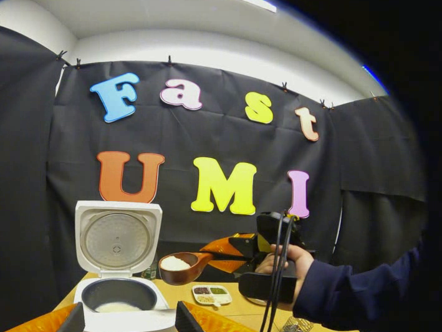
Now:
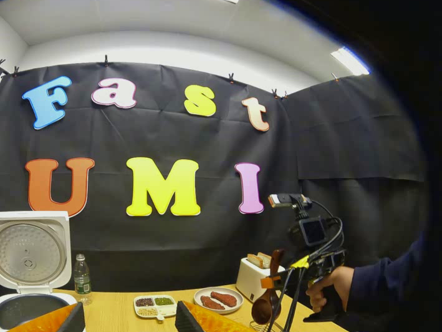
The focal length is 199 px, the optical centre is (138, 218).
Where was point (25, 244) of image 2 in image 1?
[118, 232]
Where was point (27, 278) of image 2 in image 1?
[111, 263]
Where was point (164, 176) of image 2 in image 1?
[226, 176]
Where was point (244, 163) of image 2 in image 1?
[296, 171]
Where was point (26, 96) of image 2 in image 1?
[94, 89]
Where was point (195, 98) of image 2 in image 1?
[254, 105]
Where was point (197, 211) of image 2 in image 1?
[252, 211]
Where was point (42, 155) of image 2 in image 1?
[113, 148]
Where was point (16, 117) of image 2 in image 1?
[85, 108]
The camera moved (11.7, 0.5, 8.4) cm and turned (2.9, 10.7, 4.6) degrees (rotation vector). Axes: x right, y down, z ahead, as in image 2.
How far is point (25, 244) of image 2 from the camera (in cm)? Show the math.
Same point in image 1: (118, 232)
Lens distortion: too large to triangulate
Depth ≈ 40.0 cm
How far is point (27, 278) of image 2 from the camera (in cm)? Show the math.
Same point in image 1: (111, 263)
Lens distortion: too large to triangulate
Depth ≈ 42.4 cm
